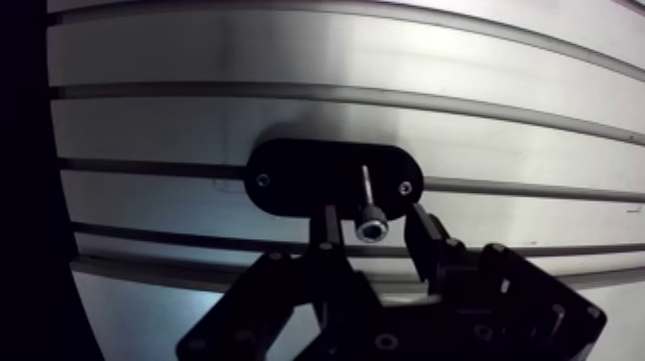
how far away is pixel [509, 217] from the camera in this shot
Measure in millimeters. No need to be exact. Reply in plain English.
From the lens, pixel [509, 217] is about 228 millimeters away.
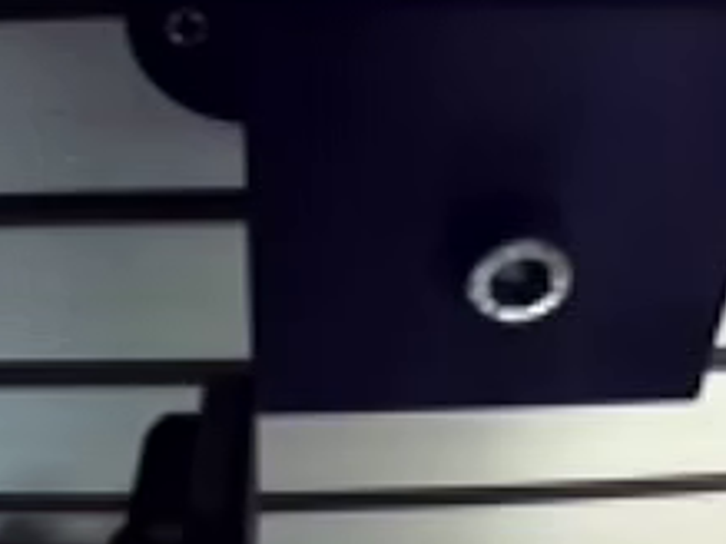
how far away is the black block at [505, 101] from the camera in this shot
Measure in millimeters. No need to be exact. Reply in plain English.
From the lens, the black block at [505, 101] is about 166 millimeters away.
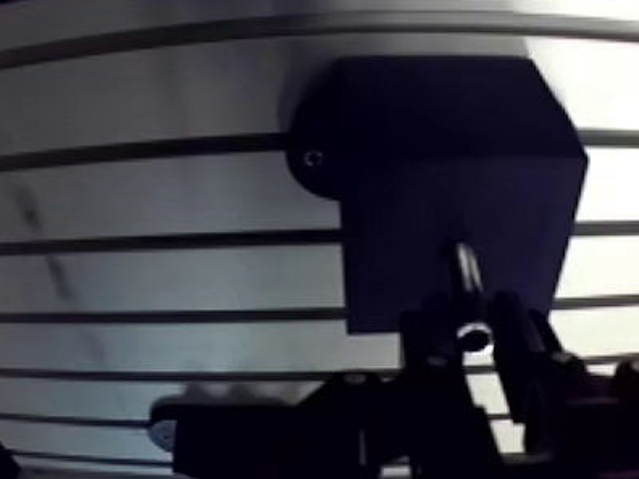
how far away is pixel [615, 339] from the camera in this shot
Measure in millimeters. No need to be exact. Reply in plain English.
From the lens, pixel [615, 339] is about 323 millimeters away.
